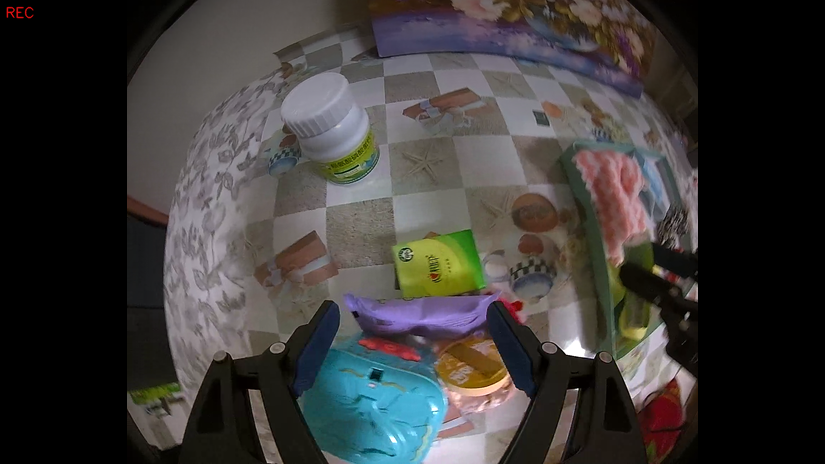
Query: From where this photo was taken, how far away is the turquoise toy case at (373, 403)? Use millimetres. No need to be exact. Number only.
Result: 89
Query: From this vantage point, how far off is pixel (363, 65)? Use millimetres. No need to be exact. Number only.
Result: 239
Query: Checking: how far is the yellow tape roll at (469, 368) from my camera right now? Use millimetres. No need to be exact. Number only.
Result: 117
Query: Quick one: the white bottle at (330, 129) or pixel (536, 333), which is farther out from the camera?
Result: pixel (536, 333)
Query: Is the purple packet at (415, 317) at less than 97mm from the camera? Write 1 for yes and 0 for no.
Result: 0
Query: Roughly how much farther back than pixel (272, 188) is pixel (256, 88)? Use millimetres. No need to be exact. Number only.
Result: 51
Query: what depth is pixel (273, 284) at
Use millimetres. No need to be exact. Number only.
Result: 193
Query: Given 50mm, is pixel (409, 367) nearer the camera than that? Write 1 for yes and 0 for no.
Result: 0
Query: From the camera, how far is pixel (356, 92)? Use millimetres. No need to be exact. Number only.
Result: 227
